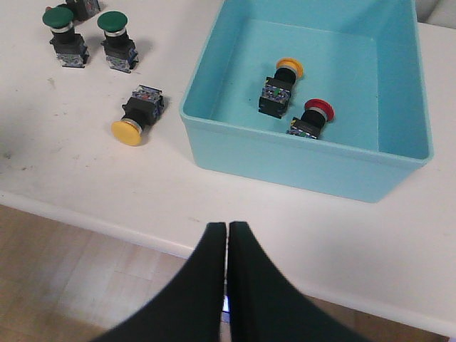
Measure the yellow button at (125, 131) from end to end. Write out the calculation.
Actual size ≈ 3.8 cm
Endpoints: (111, 125), (140, 139)
Size in the image = √((140 − 111)² + (139 − 125)²) = 32 px
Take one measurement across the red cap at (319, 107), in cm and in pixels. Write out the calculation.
Actual size ≈ 3.8 cm
Endpoints: (308, 101), (334, 115)
Size in the image = √((334 − 308)² + (115 − 101)²) = 30 px
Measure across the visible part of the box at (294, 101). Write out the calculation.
Actual size ≈ 24.0 cm
Endpoints: (182, 101), (425, 101)
Size in the image = 425 − 182 = 243 px
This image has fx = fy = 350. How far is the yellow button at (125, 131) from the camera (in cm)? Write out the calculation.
Distance from the camera = focal length × actual size ÷ size in the image = 350 × 3.8 ÷ 32 = 41.6 cm
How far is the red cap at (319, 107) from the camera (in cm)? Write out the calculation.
Distance from the camera = focal length × actual size ÷ size in the image = 350 × 3.8 ÷ 30 = 44.3 cm
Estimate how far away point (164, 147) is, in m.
0.439
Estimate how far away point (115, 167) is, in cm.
41.9
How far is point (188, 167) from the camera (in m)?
0.425
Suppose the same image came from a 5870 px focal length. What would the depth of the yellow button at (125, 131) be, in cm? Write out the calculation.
Distance from the camera = focal length × actual size ÷ size in the image = 5870 × 3.8 ÷ 32 = 697.1 cm
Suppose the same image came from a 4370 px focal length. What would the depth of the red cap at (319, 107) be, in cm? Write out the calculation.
Distance from the camera = focal length × actual size ÷ size in the image = 4370 × 3.8 ÷ 30 = 553.5 cm
